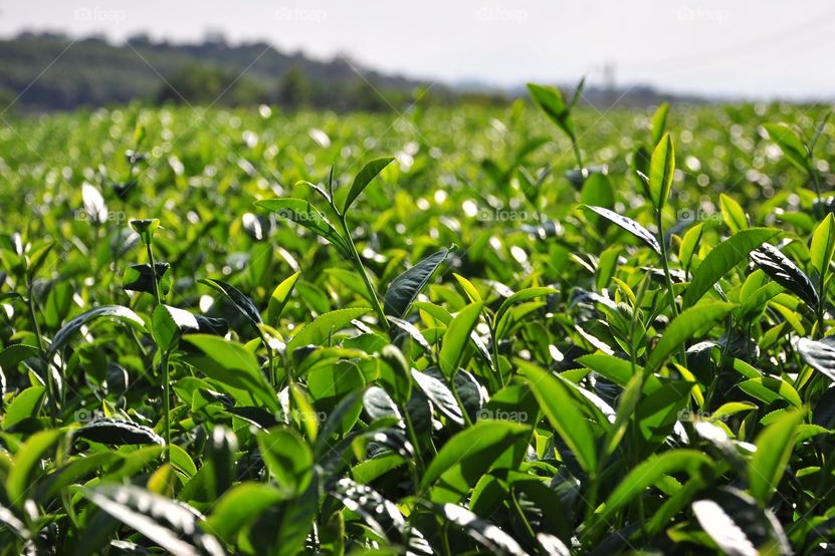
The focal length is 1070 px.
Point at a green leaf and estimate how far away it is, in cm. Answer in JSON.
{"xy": [650, 478], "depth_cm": 52.6}
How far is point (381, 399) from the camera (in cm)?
57.5
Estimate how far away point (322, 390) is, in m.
0.612
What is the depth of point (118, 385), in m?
0.808
